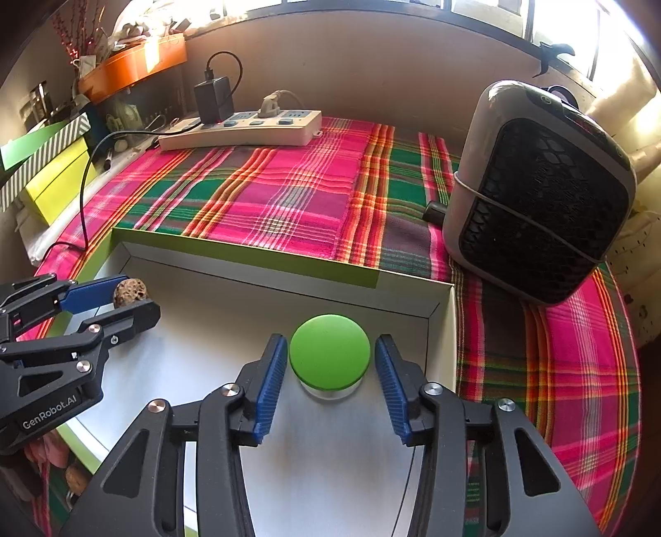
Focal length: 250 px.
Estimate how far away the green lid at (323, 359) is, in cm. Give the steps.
Actual span ≈ 3.3 cm
Opposite edges: (296, 376), (366, 335)
Span in pixels = √((366 - 296)² + (376 - 335)²) = 81 px
Depth = focal length × actual span / span in pixels = 250 × 3.3 / 81 = 10.2 cm
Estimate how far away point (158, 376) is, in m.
0.117
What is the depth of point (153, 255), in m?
0.157
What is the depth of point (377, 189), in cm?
22.0
